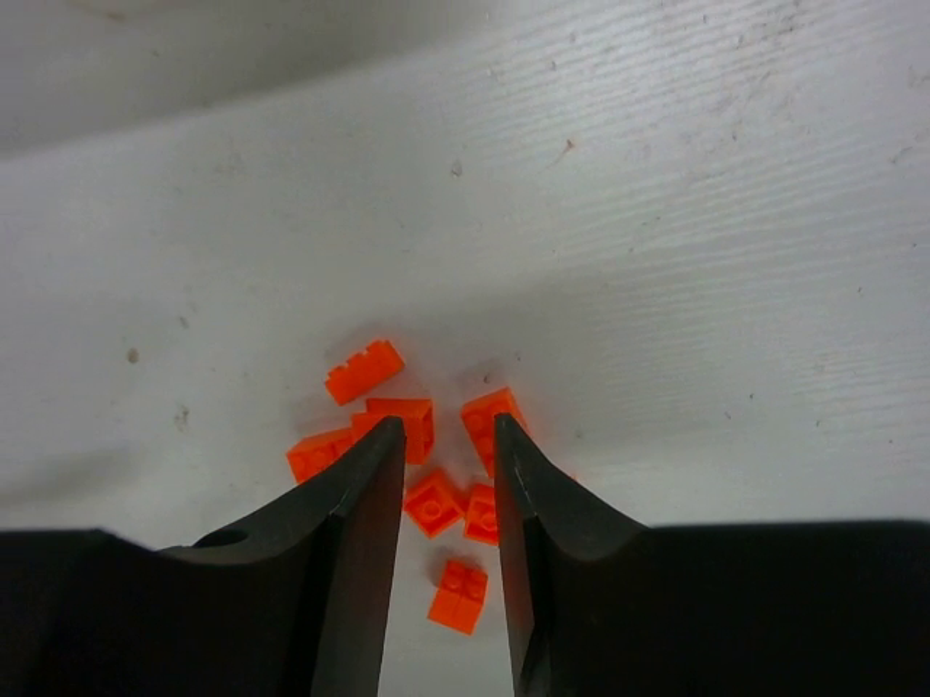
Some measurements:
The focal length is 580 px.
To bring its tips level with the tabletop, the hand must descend 3.5 cm.
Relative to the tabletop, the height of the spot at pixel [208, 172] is 0.0 cm.
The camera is 17.2 cm above the tabletop.
